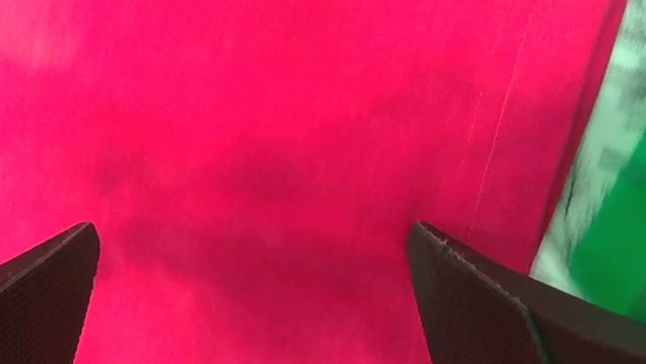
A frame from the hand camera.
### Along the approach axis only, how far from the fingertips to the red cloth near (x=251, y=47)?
roughly 0.036 metres

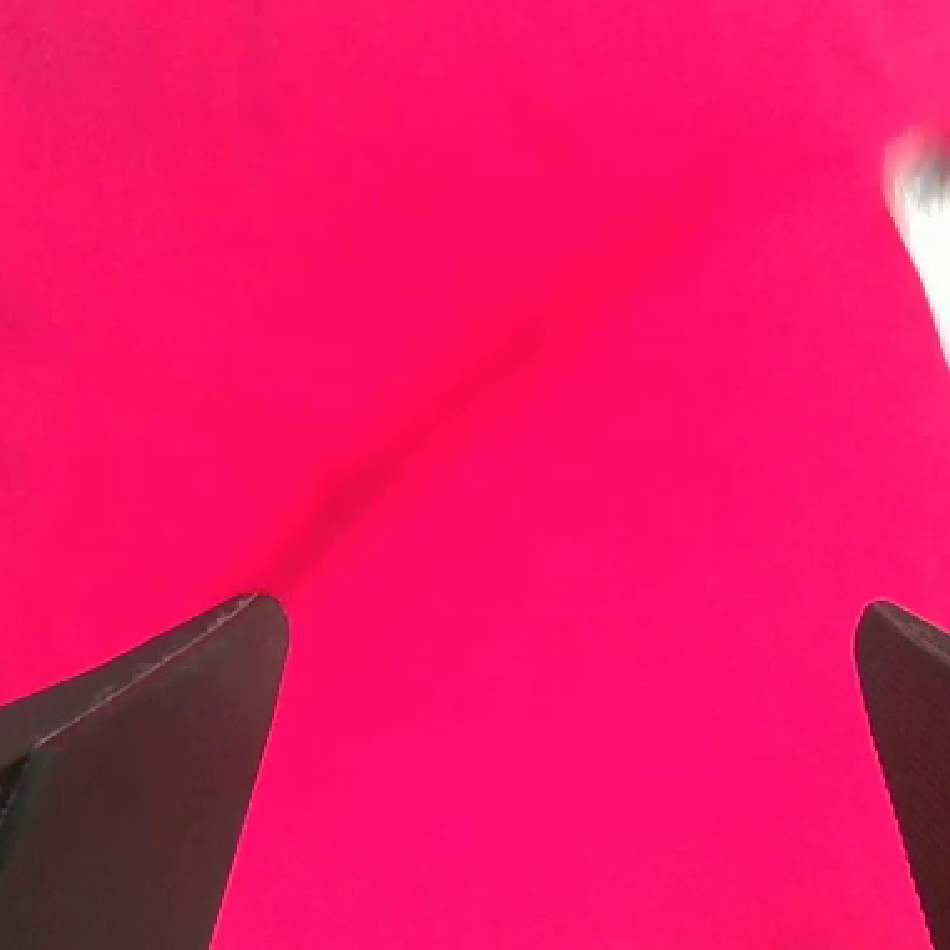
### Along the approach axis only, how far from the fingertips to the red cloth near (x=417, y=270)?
roughly 0.143 metres

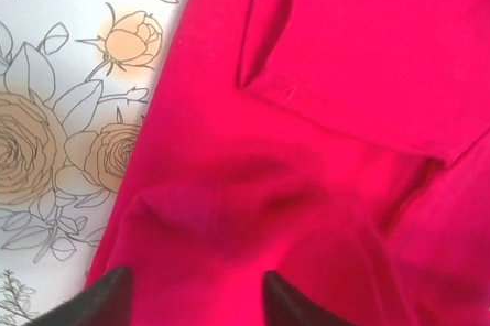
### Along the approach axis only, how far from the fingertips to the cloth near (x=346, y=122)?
roughly 0.054 metres

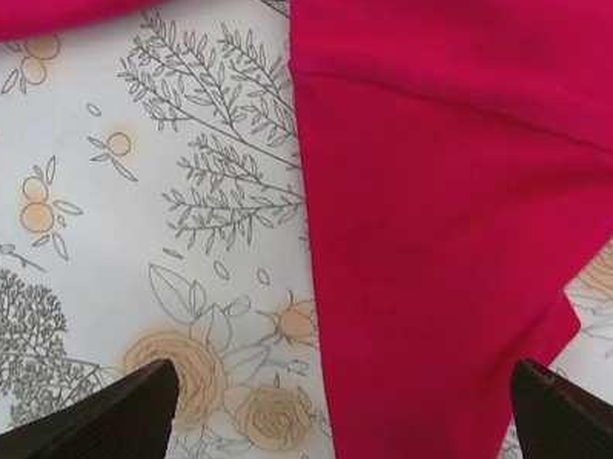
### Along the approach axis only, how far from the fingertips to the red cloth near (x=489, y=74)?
roughly 0.067 metres

